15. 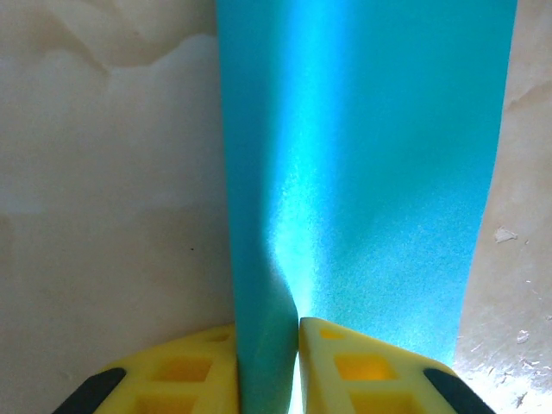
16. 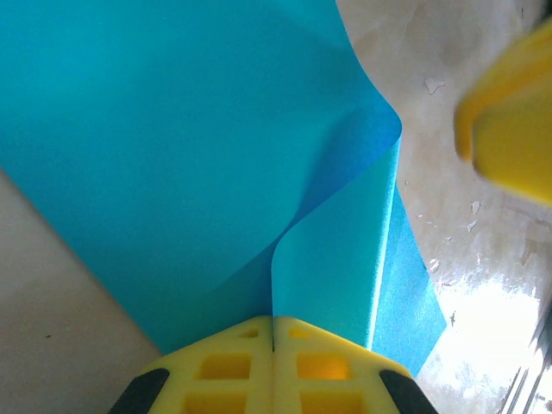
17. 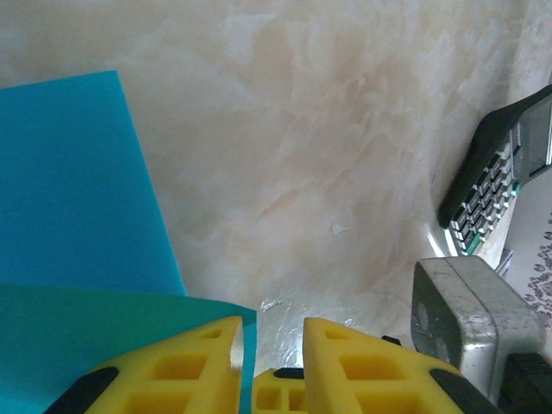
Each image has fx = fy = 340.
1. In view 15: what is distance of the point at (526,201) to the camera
Around 0.119 metres.
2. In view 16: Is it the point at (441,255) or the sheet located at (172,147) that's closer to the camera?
The sheet located at (172,147) is in front.
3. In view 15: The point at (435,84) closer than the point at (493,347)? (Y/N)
Y
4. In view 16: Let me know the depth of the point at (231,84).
Looks like 0.083 metres.
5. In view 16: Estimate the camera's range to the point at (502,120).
The depth is 0.066 metres.
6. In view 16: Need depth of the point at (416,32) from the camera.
Depth: 0.130 metres.
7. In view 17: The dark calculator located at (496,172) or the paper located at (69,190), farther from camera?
That would be the dark calculator.
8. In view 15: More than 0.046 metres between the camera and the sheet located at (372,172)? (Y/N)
Y
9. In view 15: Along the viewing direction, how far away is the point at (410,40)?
Looks like 0.084 metres.
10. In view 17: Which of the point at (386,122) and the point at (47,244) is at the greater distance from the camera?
The farther one is the point at (386,122).
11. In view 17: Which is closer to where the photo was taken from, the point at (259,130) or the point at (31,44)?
The point at (31,44) is in front.
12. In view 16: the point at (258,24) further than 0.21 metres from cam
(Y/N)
N
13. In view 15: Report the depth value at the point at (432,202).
Maybe 0.101 metres.
